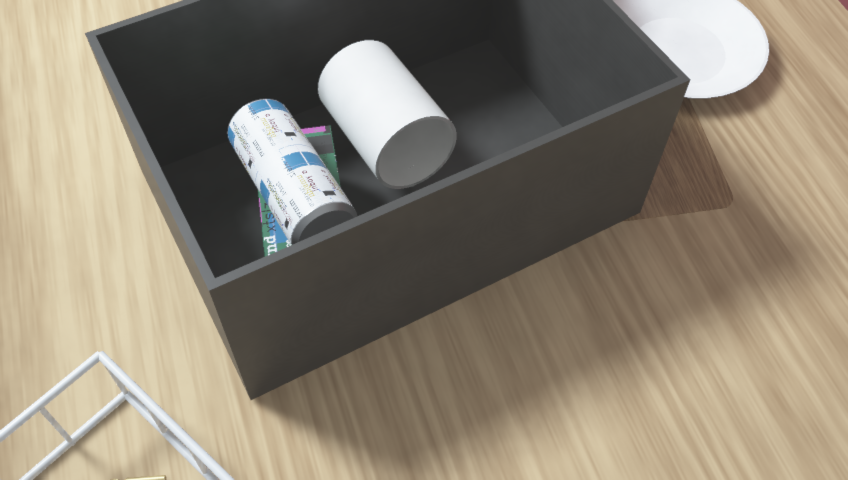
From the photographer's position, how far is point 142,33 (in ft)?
2.24

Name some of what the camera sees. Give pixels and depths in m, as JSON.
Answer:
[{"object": "mug", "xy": [383, 110], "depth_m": 0.696}]

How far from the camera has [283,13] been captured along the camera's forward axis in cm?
73.8

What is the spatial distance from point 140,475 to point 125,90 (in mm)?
309

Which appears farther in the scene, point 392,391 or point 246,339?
point 392,391

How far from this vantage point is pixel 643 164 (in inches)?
28.08

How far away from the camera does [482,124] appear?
83.8 centimetres

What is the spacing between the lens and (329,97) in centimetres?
74.2

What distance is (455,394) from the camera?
2.248ft

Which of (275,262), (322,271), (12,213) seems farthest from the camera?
(12,213)

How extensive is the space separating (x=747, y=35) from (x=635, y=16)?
0.378ft

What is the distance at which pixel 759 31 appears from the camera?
0.89 meters

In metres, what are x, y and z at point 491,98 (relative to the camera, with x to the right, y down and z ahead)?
(0.067, -0.140, 0.857)

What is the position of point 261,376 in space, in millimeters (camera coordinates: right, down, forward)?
(-123, 104, 658)

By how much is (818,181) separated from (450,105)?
1.161ft

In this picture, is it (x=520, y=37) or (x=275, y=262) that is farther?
(x=520, y=37)

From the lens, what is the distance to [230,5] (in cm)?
70.4

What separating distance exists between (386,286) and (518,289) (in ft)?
0.46
